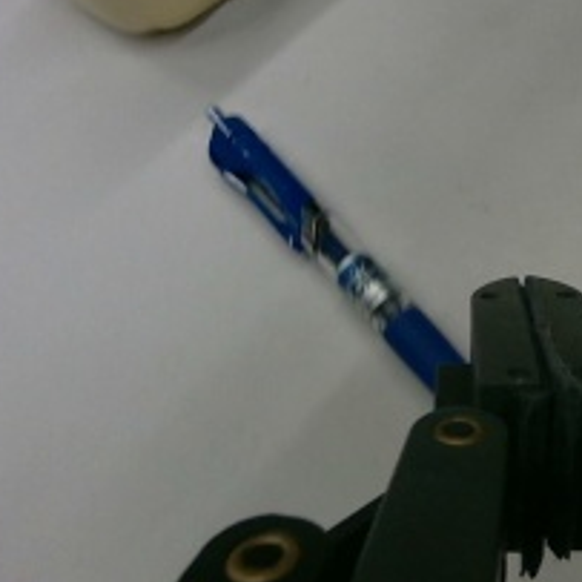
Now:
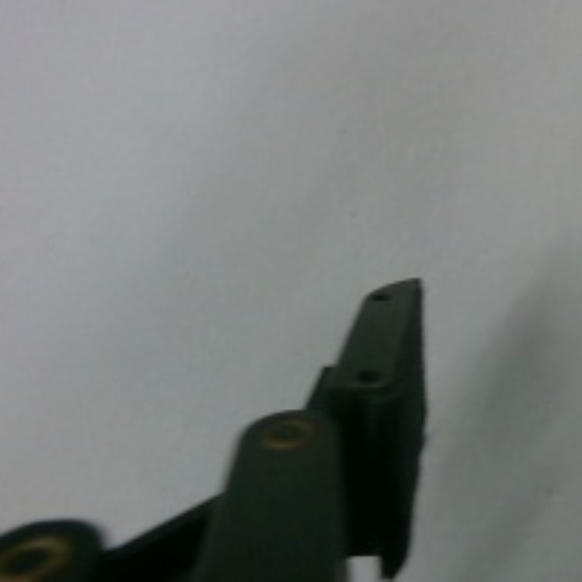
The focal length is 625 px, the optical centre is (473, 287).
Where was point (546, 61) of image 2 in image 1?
[201, 433]
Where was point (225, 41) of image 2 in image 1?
out of view
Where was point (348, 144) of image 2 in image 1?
out of view
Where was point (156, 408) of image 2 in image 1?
out of view
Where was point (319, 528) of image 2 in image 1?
on the gripper
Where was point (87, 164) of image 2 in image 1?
out of view
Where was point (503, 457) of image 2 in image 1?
out of view
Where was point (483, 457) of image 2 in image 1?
out of view
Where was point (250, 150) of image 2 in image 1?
out of view
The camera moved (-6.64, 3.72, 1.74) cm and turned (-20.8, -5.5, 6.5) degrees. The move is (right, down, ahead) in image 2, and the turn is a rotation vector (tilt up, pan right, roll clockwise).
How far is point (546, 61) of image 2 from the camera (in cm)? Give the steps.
Match in image 1: (201, 433)
Lens distortion: small
Corrected for the turn = (201, 433) rotated by (20.8, 5.5, -6.5) degrees = (280, 227)
Parallax in x = 280 - 546 = -266 px
Pixels from centre = 280 - 473 = -193 px
Depth = (focal length * move right - pixels from centre * move ahead) / parallax = (625 * (-6.64) - (-193) * 1.74) / (-266) = (-4150 - (-335.82)) / (-266) = -3814.18 / (-266) = 14.3 cm
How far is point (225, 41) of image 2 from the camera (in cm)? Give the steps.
Match in image 1: out of view, so can't triangulate
Estimated depth: about 16.2 cm
